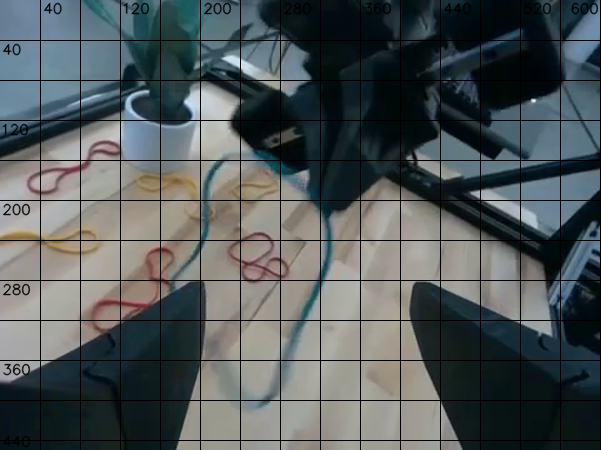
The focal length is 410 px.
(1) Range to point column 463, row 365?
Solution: 0.084 m
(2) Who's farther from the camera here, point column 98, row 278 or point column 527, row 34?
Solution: point column 98, row 278
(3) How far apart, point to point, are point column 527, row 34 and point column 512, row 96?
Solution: 0.032 m
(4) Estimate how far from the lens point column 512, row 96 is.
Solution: 0.205 m
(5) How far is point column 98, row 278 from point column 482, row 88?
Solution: 0.368 m
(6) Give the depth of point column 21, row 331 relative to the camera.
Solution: 0.329 m
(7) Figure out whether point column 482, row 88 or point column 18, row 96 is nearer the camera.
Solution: point column 482, row 88
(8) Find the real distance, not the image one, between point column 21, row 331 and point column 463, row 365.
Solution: 0.371 m
